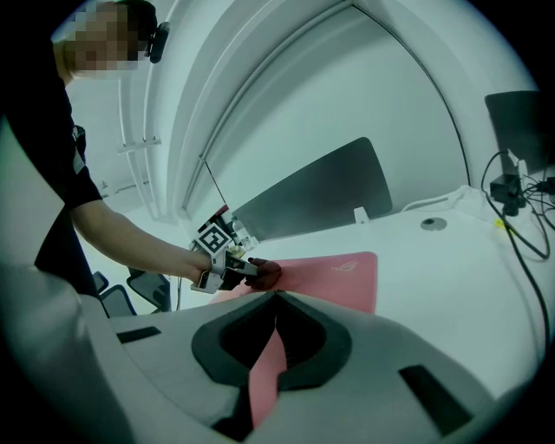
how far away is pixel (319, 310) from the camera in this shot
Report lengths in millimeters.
About 70 mm.

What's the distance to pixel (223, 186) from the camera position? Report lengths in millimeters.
The camera is 1245 mm from pixel (223, 186).

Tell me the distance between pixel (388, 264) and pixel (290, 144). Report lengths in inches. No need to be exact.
About 28 in, straight-line.

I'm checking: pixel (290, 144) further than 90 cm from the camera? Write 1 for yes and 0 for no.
0

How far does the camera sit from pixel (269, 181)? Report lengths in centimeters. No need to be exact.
Around 88 cm.

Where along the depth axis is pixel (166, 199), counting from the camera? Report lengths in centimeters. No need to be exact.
It's roughly 199 cm from the lens.

